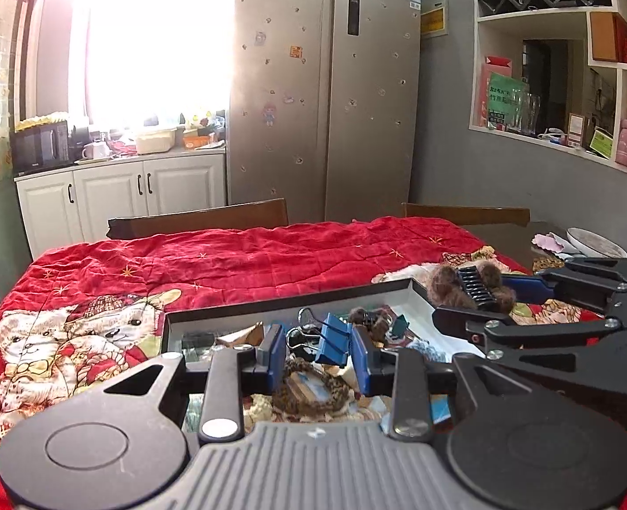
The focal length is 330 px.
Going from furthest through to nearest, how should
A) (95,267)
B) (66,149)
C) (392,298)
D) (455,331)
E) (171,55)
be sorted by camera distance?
(171,55) → (66,149) → (95,267) → (392,298) → (455,331)

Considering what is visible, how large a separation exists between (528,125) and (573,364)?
1370mm

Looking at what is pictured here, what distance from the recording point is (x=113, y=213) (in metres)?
1.624

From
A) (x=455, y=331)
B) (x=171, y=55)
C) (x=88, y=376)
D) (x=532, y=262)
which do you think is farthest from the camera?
(x=171, y=55)

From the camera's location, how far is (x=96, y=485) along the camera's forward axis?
37 mm

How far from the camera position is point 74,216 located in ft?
5.091

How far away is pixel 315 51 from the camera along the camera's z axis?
1.267 metres

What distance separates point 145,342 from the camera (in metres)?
0.344

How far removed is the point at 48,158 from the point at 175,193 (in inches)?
33.80

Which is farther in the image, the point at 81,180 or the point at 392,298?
the point at 81,180

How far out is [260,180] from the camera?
1453 mm

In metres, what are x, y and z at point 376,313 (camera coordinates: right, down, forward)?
(0.071, 0.067, 0.365)

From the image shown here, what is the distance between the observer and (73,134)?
1459 mm

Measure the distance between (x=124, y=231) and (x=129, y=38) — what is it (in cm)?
184.9

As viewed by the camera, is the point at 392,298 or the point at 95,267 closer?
the point at 392,298

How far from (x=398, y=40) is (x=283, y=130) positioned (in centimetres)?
74.3

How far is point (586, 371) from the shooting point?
0.280ft

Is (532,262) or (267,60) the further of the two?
(267,60)

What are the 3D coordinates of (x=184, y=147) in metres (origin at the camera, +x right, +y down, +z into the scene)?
(-0.767, -0.637, 1.779)

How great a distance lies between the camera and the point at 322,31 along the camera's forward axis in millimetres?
1230

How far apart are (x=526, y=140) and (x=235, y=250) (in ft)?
3.600

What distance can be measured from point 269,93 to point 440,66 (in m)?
0.862

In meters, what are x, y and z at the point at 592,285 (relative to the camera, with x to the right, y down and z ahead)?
(0.162, 0.018, 0.139)
